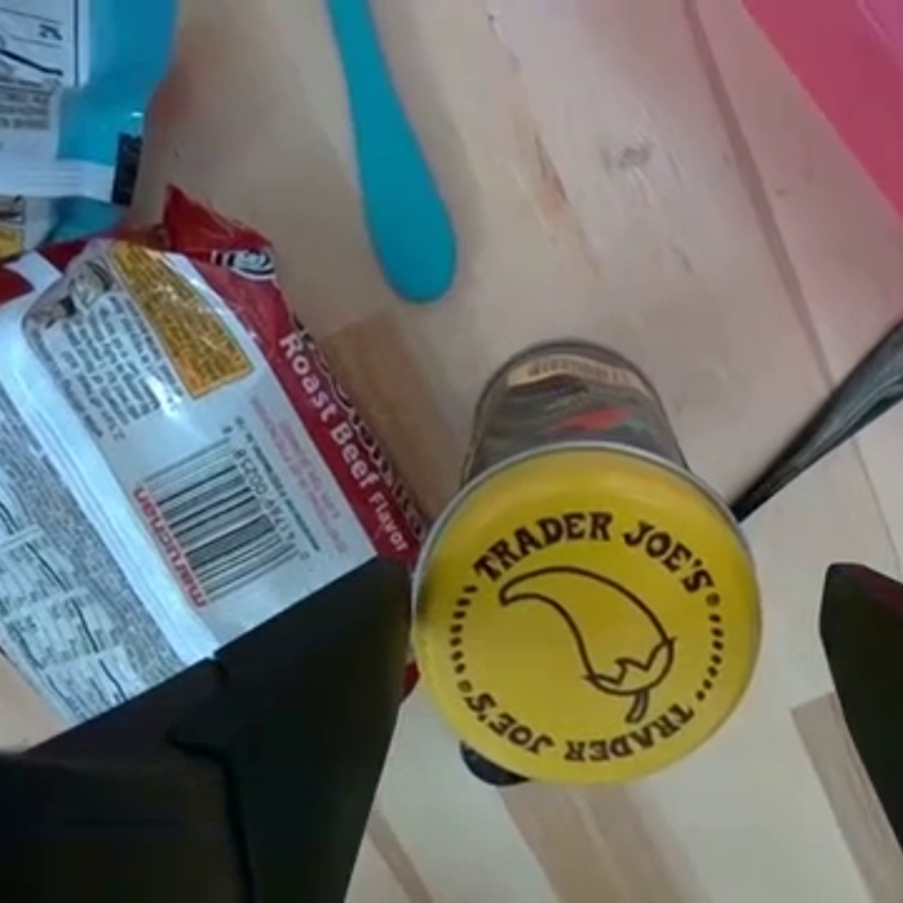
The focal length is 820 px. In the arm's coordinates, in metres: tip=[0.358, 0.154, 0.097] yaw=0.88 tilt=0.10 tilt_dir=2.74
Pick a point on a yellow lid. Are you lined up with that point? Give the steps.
Yellow lid: at (590, 628)
Where the gripper would land: (625, 596)
Error right in the image ≈ -0.005 m
Error up in the image ≈ -0.005 m
Image right, in the arm's axes = (cos(yaw), sin(yaw)) = (cos(0.88), sin(0.88)) = (0.637, 0.771)
Image up, in the arm's axes = (-sin(yaw), cos(yaw)) = (-0.771, 0.637)
Move = error right · image right + error up · image up = -0.005 · (0.637, 0.771) + (-0.005) · (-0.771, 0.637) = (0.001, -0.007) m
New position = tip + move = (0.358, 0.154) + (0.001, -0.007) = (0.359, 0.147) m
Length of the move = √(0.001² + (-0.007)²) = 0.007 m
Lined up (within 0.02 m)? 0.007 < 0.02, so yes
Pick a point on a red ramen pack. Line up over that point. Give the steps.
Red ramen pack: at (66, 477)
Where the gripper would land: (625, 596)
Error right in the image ≈ -0.112 m
Error up in the image ≈ -0.003 m
Image right, in the arm's axes = (cos(yaw), sin(yaw)) = (cos(0.88), sin(0.88)) = (0.637, 0.771)
Image up, in the arm's axes = (-sin(yaw), cos(yaw)) = (-0.771, 0.637)
Move = error right · image right + error up · image up = -0.112 · (0.637, 0.771) + (-0.003) · (-0.771, 0.637) = (-0.069, -0.088) m
New position = tip + move = (0.358, 0.154) + (-0.069, -0.088) = (0.289, 0.066) m
Length of the move = √((-0.069)² + (-0.088)²) = 0.112 m
Lined up before the move (within 0.02 m)? 0.112 ≥ 0.02, so no
